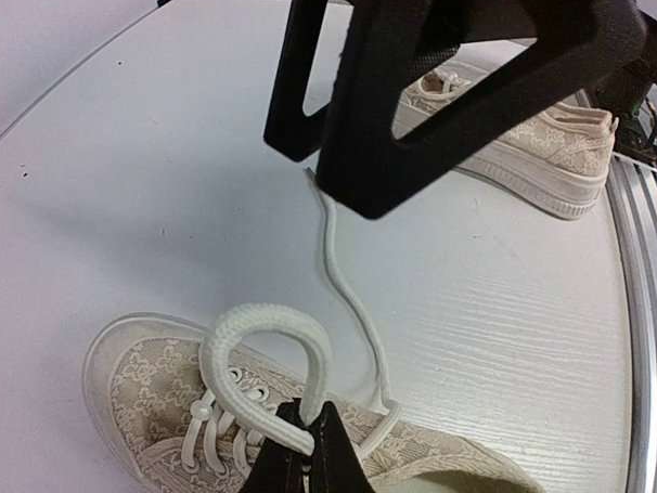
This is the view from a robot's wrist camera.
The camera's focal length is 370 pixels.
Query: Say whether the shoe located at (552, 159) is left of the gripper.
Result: No
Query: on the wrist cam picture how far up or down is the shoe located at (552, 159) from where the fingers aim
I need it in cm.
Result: 3cm up
